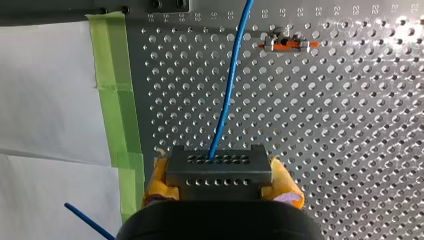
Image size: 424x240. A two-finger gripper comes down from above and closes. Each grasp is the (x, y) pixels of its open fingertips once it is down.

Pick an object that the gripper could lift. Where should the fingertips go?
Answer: [[285, 65], [292, 22]]

